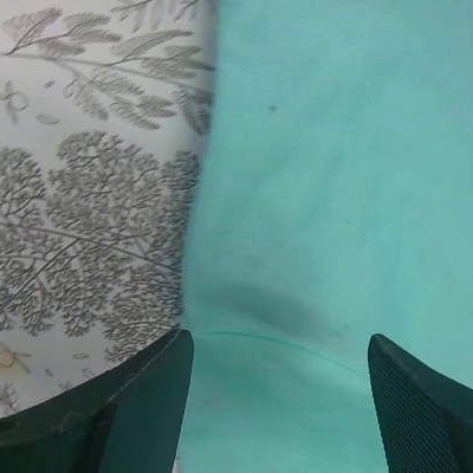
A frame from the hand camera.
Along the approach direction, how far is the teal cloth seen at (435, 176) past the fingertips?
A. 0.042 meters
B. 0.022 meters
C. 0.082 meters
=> C
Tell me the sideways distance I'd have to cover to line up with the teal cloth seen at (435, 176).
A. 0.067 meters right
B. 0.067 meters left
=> A
